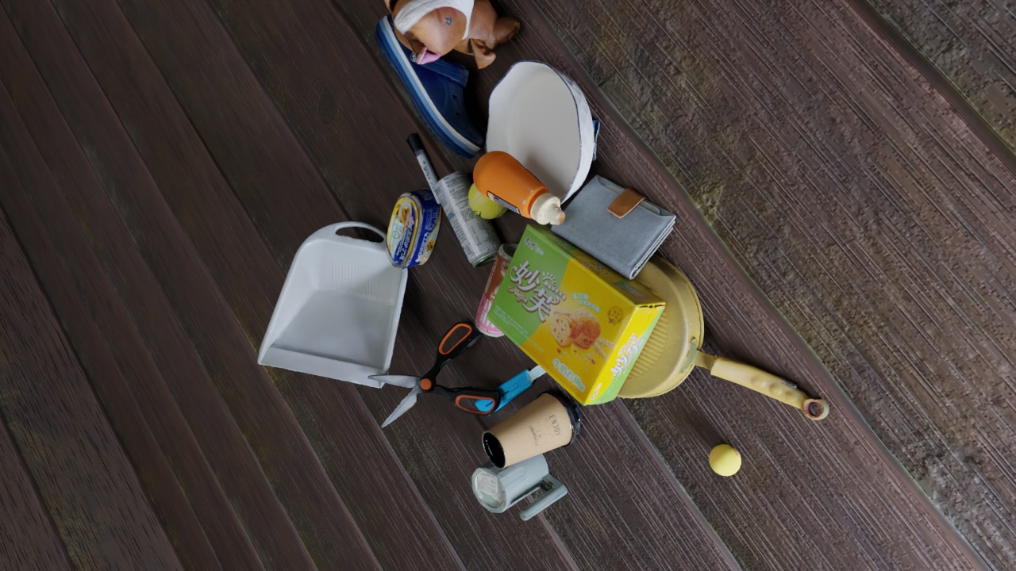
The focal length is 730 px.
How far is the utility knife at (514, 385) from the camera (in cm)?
118.8
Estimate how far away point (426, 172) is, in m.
1.198
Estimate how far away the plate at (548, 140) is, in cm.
100.0
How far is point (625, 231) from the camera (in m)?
0.929
